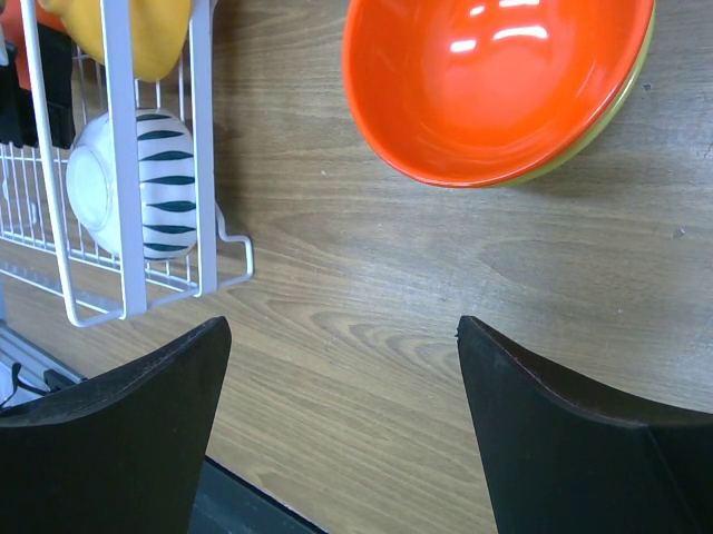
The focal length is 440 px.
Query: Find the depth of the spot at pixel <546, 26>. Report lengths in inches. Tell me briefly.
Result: The range from the camera to the spot at pixel <546, 26> is 7 in.
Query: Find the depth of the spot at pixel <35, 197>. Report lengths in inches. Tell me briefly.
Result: The range from the camera to the spot at pixel <35, 197> is 21 in.
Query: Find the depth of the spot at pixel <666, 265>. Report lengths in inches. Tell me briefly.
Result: The range from the camera to the spot at pixel <666, 265> is 8 in.
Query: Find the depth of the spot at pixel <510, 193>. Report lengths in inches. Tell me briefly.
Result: The range from the camera to the spot at pixel <510, 193> is 9 in.
